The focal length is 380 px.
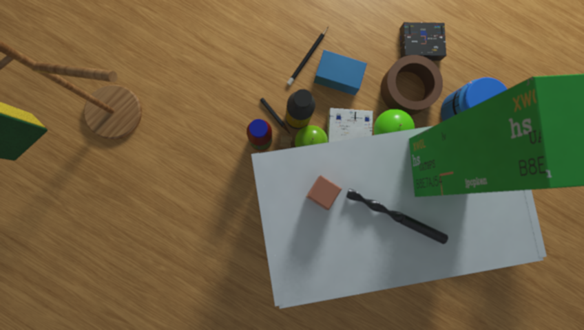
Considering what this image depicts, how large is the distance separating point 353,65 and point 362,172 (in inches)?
13.47

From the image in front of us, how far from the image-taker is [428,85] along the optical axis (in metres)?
0.750

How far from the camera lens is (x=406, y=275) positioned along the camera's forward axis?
435 millimetres

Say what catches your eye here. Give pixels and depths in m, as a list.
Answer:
- block [340, 72]: 0.718 m
- bottle [299, 108]: 0.631 m
- pencil [306, 58]: 0.752 m

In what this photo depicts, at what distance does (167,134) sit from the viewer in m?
0.732

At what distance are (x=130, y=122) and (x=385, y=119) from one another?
48.0 centimetres

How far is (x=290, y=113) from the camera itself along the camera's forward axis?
655 millimetres

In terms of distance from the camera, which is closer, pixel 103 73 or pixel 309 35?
pixel 103 73

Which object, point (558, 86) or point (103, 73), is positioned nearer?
point (558, 86)

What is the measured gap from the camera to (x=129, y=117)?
718 mm

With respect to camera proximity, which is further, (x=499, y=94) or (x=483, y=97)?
(x=483, y=97)

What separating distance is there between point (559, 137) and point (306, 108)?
0.431 m

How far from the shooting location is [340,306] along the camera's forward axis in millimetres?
712

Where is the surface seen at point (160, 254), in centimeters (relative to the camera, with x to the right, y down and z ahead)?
(-24.6, 16.9, 70.7)

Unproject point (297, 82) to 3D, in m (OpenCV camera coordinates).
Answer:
(0.012, -0.167, 0.755)

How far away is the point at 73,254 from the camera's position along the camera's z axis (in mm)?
700

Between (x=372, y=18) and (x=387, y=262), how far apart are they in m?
0.542

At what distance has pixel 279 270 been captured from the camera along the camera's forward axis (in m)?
0.429
